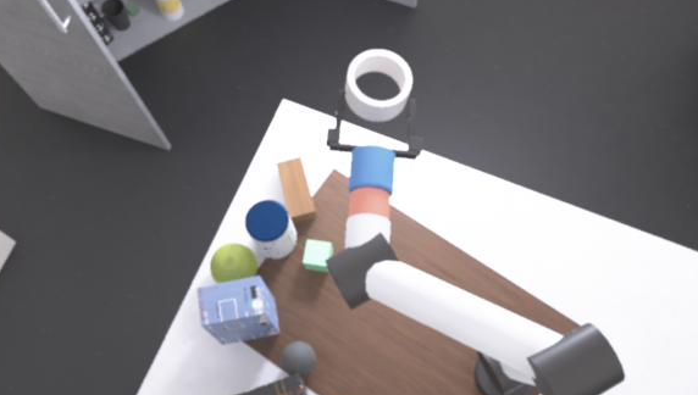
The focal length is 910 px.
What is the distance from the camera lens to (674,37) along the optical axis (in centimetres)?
250.6

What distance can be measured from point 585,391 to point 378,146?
17.49 inches

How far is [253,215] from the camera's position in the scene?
4.928ft

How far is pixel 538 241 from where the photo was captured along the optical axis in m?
1.567

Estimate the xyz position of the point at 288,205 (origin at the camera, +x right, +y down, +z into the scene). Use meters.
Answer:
(-0.105, 0.014, 1.588)

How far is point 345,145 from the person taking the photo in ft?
4.192

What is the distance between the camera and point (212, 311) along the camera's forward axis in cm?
140.0

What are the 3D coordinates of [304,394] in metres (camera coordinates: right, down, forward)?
(-0.070, 0.311, 1.440)

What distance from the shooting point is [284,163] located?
1614mm

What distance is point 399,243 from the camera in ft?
5.194

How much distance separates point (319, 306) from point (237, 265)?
0.519ft

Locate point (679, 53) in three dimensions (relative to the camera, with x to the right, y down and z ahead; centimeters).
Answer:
(91.8, -40.2, 248.9)

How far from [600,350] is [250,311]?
584 millimetres

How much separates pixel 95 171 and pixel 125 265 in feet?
0.933

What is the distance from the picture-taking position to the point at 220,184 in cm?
245.2

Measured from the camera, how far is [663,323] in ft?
4.937
